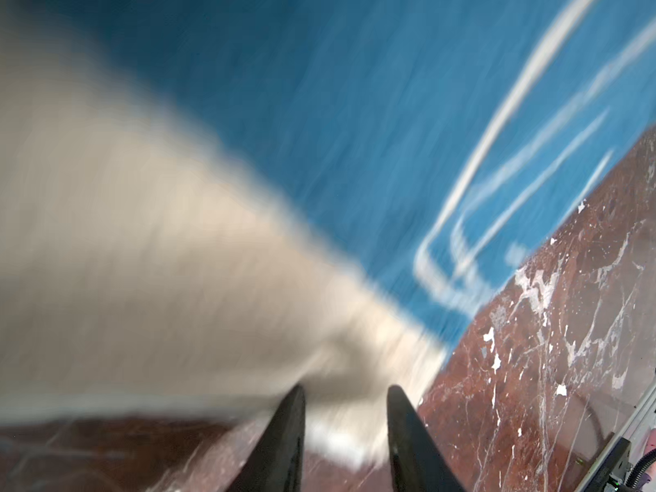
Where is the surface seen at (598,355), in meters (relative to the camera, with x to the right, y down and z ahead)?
(0.295, 0.112, 0.282)

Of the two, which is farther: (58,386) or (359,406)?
(359,406)

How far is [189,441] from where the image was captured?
9.0cm

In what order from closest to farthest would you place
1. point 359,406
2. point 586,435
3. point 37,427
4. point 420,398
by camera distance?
1. point 37,427
2. point 359,406
3. point 420,398
4. point 586,435

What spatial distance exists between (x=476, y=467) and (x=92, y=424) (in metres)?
0.218

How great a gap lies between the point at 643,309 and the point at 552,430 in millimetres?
268

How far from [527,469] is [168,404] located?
29.2 centimetres

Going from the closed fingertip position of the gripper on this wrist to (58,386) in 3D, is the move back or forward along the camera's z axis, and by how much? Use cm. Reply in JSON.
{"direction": "back", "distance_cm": 2.1}

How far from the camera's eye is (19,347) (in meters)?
0.069

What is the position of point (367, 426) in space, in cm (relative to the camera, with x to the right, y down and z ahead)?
(1.9, 7.8, 12.7)

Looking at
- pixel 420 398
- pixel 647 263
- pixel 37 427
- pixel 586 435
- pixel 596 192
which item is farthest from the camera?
pixel 647 263

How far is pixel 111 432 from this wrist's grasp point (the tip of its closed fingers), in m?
0.066

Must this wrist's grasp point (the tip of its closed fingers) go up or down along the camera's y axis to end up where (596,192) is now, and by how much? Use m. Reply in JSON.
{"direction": "up", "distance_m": 0.094}

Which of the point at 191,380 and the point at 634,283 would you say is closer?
the point at 191,380

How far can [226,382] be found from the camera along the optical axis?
0.093 meters

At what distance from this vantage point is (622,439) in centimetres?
37.3

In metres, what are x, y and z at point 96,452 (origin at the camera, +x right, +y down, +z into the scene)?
(-0.062, 0.052, 0.079)

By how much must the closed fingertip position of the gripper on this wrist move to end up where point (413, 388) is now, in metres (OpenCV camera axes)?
(0.038, 0.018, 0.045)

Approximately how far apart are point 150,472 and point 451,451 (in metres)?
0.160

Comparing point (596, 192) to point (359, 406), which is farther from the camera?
point (596, 192)

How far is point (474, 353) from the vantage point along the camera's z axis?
0.163 m

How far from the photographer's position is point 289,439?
0.076m

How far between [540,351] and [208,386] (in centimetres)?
24.2

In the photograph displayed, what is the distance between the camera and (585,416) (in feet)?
0.940

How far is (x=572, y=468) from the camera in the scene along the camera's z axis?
287 mm

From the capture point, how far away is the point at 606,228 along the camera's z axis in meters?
0.245
